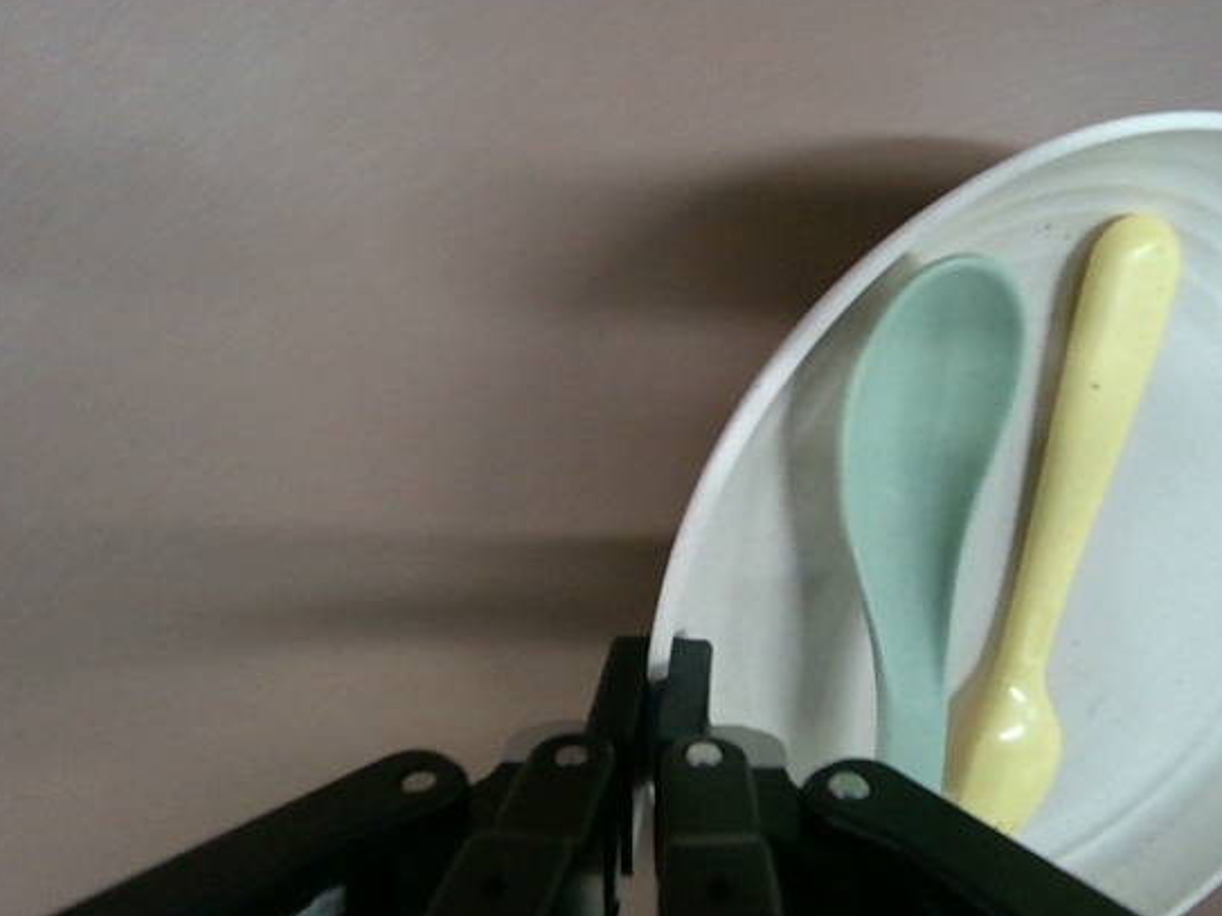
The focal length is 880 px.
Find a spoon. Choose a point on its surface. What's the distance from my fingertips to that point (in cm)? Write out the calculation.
Where the fingertips would meet: at (658, 724), depth ≈ 16.4 cm
Spoon: at (939, 363), depth ≈ 15.4 cm
Ahead = object depth − fingertip depth = 15.4 − 16.4 = -1.0 cm
Right of the fingertips ≈ 5.0 cm
Down from the fingertips ≈ -6.8 cm
Total distance = √(ahead² + right² + down²) = √((-1.0)² + 5.0² + (-6.8)²) = 8.5 cm
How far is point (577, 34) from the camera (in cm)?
18.0
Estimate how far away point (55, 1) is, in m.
0.165
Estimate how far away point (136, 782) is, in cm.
20.6
